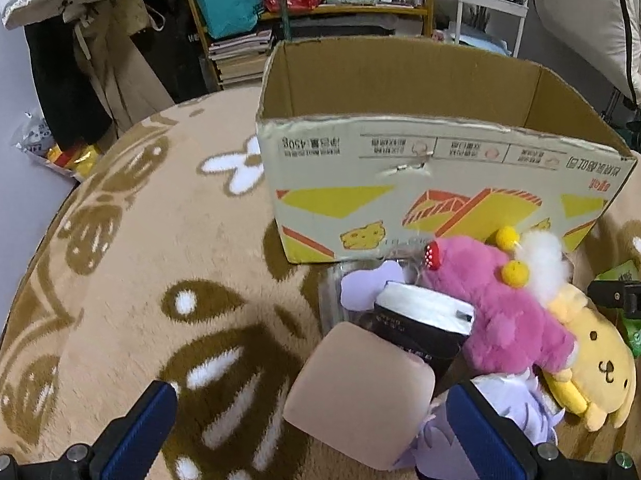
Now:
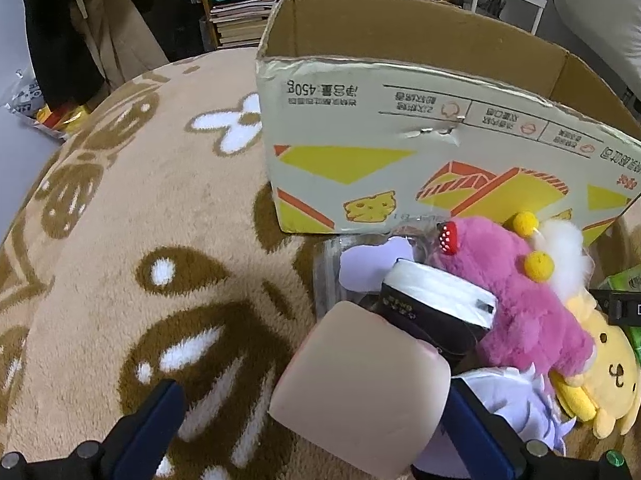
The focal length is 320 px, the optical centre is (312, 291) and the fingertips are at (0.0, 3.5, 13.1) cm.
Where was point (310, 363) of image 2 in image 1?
[315, 375]
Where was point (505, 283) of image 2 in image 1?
[484, 290]
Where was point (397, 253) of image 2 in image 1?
[387, 276]
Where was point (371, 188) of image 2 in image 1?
[362, 220]
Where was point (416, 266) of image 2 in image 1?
[402, 286]
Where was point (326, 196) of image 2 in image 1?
[324, 229]
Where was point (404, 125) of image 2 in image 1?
[382, 165]
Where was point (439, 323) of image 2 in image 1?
[425, 333]
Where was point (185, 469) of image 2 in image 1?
[212, 474]
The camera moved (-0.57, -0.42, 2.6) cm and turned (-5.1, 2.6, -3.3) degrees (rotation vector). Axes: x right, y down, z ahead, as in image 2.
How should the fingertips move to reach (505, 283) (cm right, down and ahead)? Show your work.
In image 1: (484, 290)
Lens distortion: too large to triangulate
Depth ≈ 13.1 cm
Right of the camera ≈ 9.1 cm
Down from the camera ≈ -0.4 cm
From the fingertips = (right, down, depth) − fingertips = (9.1, -0.4, 13.1) − (0.0, 3.5, 13.1) = (9.1, -3.9, 0.0) cm
Would the fingertips close on that exact spot? no
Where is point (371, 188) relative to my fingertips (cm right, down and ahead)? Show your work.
In image 1: (362, 220)
Lens distortion: small
Without the rotation = (362, 220) rotated by (5.1, -2.6, 3.3) degrees = (353, 193)
Parallax in x = 353 − 371 = -18 px
Pixels from centre = 353 − 312 = 41 px
Depth = (focal length × move right − pixels from centre × move ahead) / parallax = (320 × (-0.57) − 41 × 2.6) / (-18) = (-182.4 − 106.6) / (-18) = -289 / (-18) = 16.1 cm
Right of the camera ≈ 3.1 cm
Down from the camera ≈ -5.5 cm
From the fingertips = (right, down, depth) − fingertips = (3.1, -5.5, 16.1) − (0.0, 3.5, 13.1) = (3.1, -9.0, 3.0) cm
Would the fingertips close on that exact spot? no
